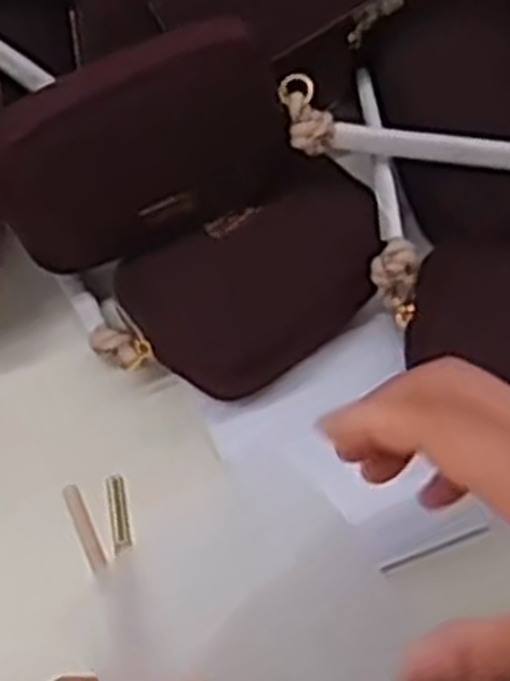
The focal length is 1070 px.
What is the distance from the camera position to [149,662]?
325 mm

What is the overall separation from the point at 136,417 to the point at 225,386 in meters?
0.041

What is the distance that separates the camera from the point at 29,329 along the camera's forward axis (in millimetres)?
465

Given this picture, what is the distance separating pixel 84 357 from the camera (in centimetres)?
46.0

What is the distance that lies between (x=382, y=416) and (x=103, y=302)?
0.174m

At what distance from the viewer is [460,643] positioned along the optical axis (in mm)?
296

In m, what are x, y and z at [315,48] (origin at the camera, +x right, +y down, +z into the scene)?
(0.026, -0.128, 0.480)

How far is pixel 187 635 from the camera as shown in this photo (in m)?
0.327

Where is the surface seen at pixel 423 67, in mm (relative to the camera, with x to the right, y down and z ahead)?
(74, -120, 481)

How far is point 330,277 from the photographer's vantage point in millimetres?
445

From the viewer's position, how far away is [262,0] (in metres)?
0.443

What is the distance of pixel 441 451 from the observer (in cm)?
32.3

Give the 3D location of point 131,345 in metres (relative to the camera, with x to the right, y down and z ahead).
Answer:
(-0.052, 0.002, 0.450)

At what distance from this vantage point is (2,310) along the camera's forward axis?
46.7 cm

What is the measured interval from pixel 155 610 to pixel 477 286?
20.4 cm
